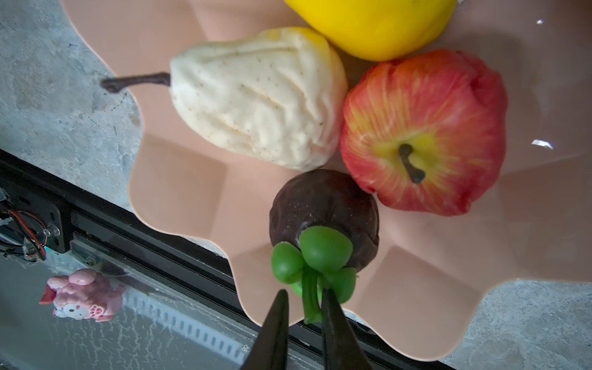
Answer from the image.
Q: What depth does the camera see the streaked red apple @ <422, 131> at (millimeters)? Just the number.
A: 73
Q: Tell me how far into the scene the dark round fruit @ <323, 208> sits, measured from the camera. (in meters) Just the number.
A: 0.092
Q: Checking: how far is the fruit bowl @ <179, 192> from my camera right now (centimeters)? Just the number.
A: 12.9
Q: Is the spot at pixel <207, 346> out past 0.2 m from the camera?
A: Yes
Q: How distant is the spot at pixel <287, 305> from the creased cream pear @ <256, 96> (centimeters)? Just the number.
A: 7.9
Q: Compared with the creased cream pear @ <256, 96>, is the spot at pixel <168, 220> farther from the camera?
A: Yes
